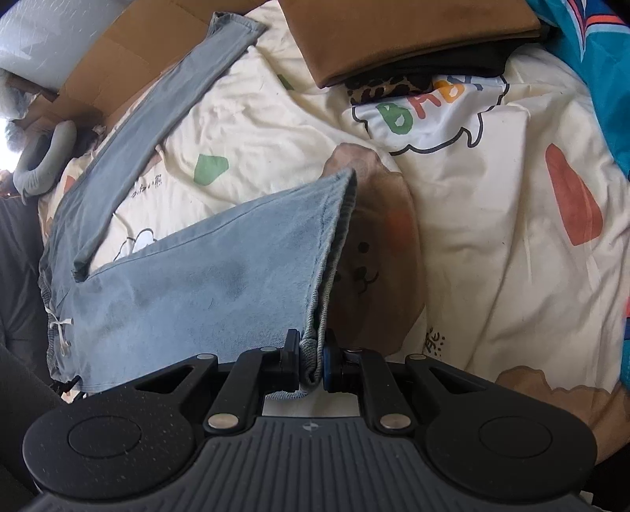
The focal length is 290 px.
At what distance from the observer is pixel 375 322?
9.85 inches

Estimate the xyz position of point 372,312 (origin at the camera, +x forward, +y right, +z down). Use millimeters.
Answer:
(253, 52, 40)

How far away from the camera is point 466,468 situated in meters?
0.039

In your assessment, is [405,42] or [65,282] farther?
[65,282]

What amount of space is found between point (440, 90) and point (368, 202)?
0.143 metres

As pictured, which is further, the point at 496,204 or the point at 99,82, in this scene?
the point at 99,82

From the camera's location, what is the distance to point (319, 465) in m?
0.045

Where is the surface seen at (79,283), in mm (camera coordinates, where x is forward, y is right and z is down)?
(490, -513, 35)

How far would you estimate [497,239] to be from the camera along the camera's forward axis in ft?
0.668

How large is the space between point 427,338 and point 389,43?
28.0cm

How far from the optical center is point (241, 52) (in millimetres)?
384

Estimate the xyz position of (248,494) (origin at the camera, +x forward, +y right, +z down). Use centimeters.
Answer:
(3.7, -1.1, 3.8)

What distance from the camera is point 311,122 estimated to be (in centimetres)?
28.0

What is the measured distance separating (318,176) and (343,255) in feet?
0.286

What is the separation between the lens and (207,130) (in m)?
0.382

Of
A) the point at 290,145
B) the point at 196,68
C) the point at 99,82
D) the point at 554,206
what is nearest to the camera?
the point at 554,206

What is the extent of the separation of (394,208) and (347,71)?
148mm

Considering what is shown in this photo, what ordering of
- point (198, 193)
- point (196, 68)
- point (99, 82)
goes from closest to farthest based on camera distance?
point (198, 193)
point (196, 68)
point (99, 82)

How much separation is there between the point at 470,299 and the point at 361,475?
0.696 ft

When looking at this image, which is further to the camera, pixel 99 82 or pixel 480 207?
pixel 99 82

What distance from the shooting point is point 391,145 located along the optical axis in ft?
0.861

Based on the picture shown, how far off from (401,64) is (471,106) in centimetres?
8.1

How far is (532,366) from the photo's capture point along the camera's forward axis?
184 mm
